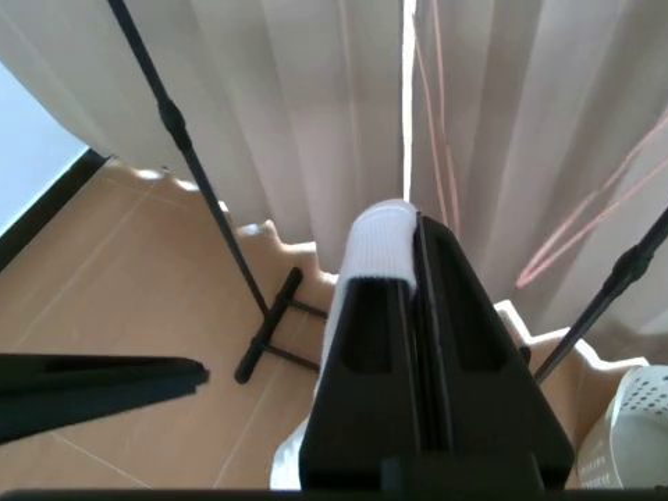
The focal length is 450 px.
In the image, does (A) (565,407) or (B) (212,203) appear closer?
(B) (212,203)

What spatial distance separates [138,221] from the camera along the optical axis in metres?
1.802

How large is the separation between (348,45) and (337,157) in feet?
0.993

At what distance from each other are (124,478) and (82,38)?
1189 mm

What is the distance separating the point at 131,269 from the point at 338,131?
3.434 feet

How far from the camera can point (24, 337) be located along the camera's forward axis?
1566 millimetres

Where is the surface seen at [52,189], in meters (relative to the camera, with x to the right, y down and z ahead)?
(-1.061, -0.229, 1.811)

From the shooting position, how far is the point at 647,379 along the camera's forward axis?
3.143ft

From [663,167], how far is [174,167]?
1577 mm

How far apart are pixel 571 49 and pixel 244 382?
3.898 feet

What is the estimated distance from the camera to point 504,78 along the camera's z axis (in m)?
0.713

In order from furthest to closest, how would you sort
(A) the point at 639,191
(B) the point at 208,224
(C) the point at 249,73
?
(B) the point at 208,224
(C) the point at 249,73
(A) the point at 639,191

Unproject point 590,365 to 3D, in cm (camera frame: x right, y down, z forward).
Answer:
(76.3, 34.1, 128.2)

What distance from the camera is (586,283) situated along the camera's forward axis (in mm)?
1050

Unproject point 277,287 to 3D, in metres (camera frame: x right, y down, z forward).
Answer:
(-0.184, 0.124, 1.555)

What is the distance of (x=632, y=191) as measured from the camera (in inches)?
29.19

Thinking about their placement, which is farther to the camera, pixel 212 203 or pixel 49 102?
pixel 49 102

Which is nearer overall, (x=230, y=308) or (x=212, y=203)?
(x=212, y=203)

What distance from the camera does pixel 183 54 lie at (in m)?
1.044

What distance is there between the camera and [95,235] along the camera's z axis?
178.5 cm

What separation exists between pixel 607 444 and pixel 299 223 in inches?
39.39

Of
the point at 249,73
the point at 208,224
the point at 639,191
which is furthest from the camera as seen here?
the point at 208,224

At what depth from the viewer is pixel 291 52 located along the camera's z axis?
85.2 cm
